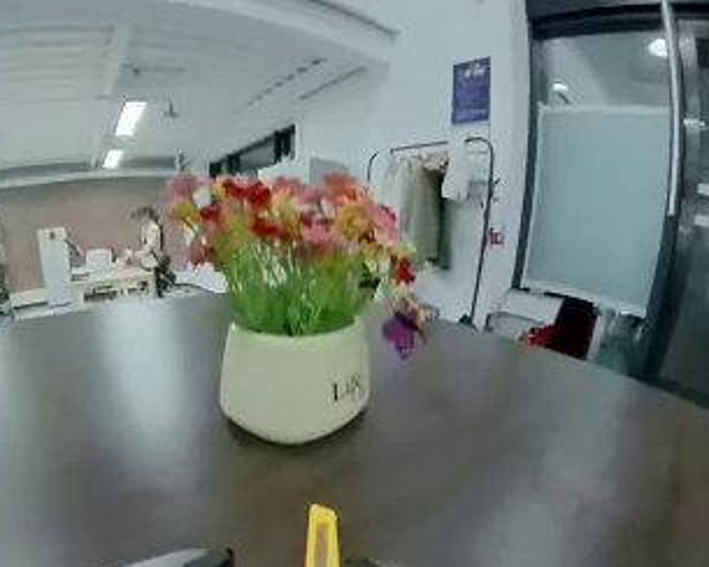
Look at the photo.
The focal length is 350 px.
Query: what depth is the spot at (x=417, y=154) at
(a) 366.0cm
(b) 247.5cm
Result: (b) 247.5cm
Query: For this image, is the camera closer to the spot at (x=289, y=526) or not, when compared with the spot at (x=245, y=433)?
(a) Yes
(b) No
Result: (a) Yes
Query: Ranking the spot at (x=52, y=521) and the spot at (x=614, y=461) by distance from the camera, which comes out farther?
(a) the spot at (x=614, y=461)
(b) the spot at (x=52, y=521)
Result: (a) the spot at (x=614, y=461)
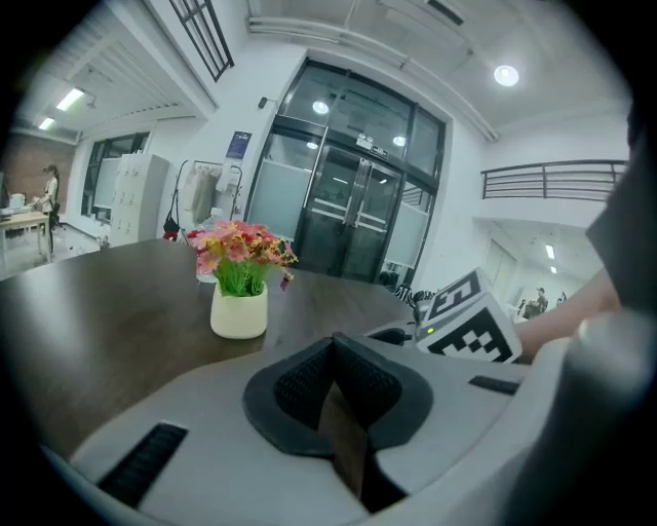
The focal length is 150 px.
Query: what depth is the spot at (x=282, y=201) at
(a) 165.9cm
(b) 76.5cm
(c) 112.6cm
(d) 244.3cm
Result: (d) 244.3cm
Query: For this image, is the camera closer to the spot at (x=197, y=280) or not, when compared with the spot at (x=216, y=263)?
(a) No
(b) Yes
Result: (a) No
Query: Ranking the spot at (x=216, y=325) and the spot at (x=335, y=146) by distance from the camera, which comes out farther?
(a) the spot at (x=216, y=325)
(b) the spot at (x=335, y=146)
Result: (b) the spot at (x=335, y=146)
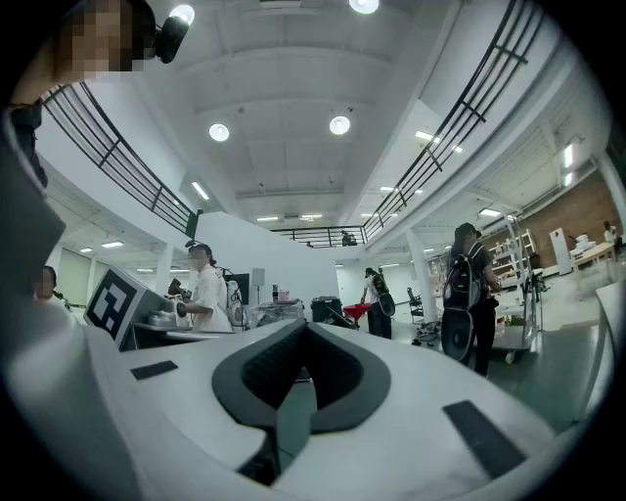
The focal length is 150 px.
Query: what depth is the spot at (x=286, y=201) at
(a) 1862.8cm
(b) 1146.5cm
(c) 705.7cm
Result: (c) 705.7cm
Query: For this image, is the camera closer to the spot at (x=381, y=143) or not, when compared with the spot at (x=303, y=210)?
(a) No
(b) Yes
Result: (b) Yes
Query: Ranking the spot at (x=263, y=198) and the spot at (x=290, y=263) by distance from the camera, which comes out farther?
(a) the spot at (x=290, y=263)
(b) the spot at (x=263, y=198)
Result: (b) the spot at (x=263, y=198)
